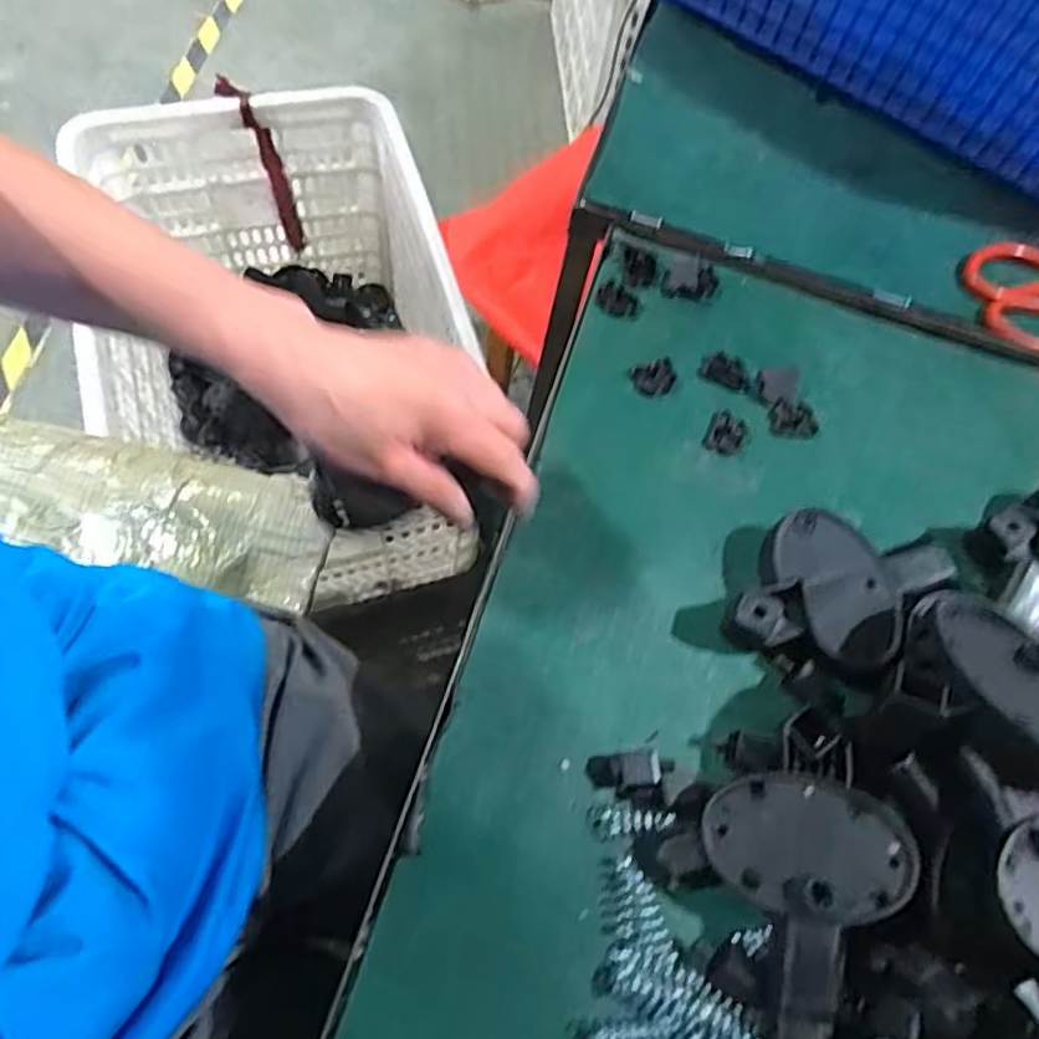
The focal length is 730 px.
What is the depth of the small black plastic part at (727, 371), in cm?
51.3
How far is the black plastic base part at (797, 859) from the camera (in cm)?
35.7
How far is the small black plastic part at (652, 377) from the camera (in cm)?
50.7
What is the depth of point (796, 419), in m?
0.504
